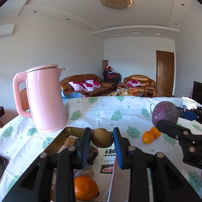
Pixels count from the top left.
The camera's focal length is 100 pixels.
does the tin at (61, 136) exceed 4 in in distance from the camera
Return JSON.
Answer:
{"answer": true}
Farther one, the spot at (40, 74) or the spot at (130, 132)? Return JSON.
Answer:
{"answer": "spot at (130, 132)"}
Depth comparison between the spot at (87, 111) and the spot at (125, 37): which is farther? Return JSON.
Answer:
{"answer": "spot at (125, 37)"}
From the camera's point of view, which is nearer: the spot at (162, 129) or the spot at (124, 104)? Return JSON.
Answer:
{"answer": "spot at (162, 129)"}
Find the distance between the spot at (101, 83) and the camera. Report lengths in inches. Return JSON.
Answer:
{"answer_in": 144.6}
